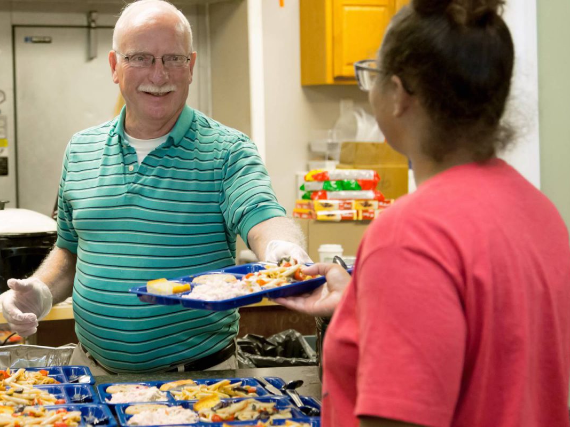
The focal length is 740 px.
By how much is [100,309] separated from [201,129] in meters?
0.62

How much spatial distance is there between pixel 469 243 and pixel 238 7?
4.08 metres

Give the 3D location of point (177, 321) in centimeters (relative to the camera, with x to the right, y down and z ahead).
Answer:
(-30, 31, 208)

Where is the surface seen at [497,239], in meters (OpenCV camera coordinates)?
(0.25, 0.03, 0.85)

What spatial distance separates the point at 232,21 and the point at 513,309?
4.15 meters

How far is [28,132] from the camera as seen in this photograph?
4724 millimetres

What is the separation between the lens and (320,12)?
462 centimetres

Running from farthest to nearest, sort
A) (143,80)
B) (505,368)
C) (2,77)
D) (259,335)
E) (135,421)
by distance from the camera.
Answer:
(2,77), (259,335), (143,80), (135,421), (505,368)

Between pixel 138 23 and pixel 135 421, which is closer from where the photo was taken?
pixel 135 421

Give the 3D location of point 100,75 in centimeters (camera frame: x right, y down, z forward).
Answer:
(-121, -90, 482)

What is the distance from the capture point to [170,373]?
6.29ft

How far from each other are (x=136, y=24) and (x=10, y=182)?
112 inches

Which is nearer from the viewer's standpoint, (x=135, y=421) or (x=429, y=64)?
(x=429, y=64)

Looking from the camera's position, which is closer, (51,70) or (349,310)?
(349,310)

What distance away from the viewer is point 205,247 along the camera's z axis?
2.12 m

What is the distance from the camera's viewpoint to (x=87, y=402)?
162 centimetres

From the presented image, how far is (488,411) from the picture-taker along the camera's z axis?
2.86ft

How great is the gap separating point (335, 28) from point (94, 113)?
1661 millimetres

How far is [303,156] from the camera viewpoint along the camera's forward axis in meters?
4.86

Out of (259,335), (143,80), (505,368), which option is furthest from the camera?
(259,335)

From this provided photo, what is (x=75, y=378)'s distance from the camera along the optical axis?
5.98 feet

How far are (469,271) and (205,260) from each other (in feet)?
4.48

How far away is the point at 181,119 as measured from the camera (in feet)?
7.36
